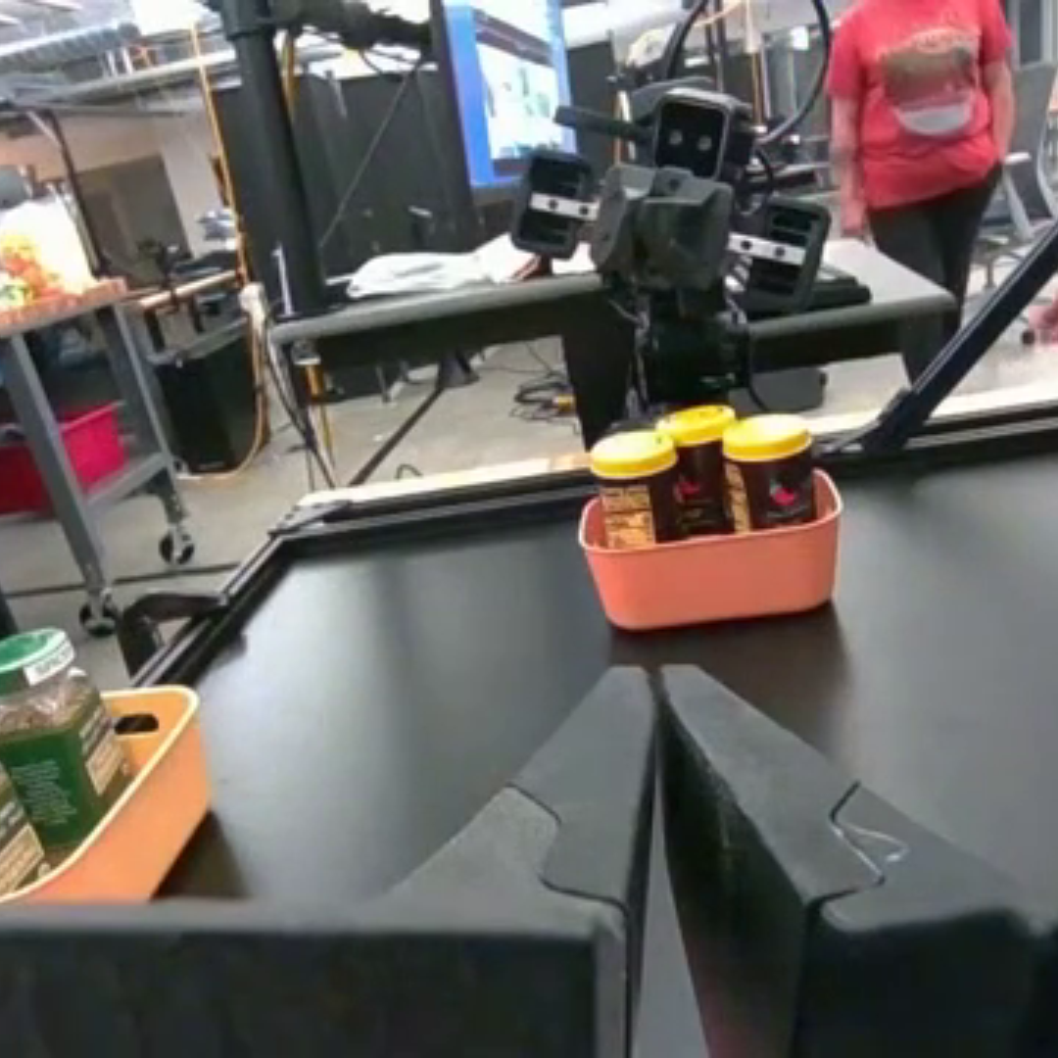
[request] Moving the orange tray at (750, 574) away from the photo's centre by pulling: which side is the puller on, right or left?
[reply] Right
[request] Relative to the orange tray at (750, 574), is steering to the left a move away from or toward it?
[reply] Away from
